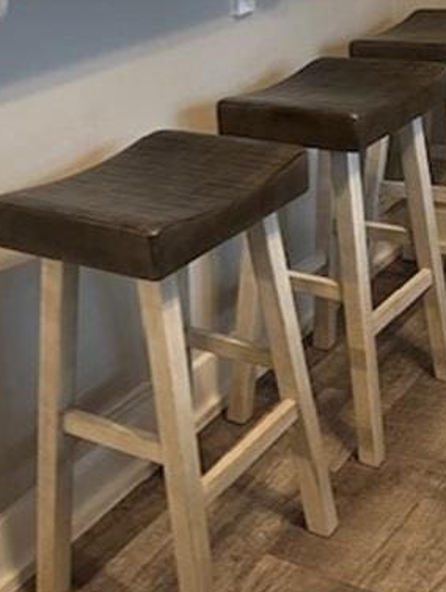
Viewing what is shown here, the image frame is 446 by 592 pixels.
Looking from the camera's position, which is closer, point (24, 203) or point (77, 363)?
point (24, 203)

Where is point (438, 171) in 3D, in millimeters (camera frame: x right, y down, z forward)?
(649, -374, 2964)

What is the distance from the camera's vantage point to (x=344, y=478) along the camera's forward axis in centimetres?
207

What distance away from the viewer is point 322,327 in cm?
255

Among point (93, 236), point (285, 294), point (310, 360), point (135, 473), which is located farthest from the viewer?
point (310, 360)

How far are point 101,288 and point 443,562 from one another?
816 mm

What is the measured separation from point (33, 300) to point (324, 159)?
0.84m

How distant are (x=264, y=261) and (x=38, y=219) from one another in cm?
42

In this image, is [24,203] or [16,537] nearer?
[24,203]

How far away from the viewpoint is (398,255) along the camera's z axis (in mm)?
2996

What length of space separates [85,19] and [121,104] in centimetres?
19

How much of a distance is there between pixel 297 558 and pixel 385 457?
1.19 ft

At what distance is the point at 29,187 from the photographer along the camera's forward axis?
171cm

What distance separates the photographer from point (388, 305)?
2.10 m

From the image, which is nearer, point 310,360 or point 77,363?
point 77,363

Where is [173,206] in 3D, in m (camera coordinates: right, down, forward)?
(-0.07, -0.13, 1.45)

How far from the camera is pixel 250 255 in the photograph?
1717mm

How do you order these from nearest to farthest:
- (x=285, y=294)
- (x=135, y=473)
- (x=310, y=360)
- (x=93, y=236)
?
1. (x=93, y=236)
2. (x=285, y=294)
3. (x=135, y=473)
4. (x=310, y=360)

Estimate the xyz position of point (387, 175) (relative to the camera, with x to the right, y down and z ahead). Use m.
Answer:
(0.49, -0.37, 2.97)

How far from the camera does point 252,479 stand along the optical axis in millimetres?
2086

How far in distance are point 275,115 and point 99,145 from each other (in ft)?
1.15

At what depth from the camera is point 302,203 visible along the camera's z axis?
2673 mm

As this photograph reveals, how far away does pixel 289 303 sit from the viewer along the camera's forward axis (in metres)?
1.72
